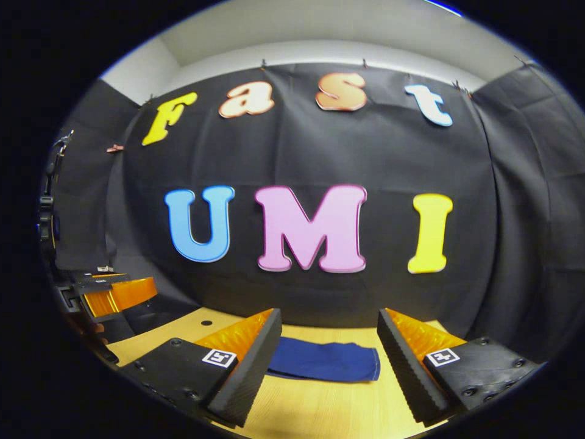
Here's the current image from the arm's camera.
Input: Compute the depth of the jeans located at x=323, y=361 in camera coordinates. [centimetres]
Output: I'd estimate 43.7 cm.
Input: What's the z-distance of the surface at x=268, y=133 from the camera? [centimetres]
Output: Looks like 67.6 cm.
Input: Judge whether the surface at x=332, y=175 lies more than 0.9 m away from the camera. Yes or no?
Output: No.
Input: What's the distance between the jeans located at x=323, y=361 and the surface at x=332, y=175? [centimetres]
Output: Somewhere around 68.2 cm.
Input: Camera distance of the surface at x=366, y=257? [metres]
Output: Depth: 0.585 m.
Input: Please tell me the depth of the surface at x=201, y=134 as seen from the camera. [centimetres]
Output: Roughly 75.6 cm.
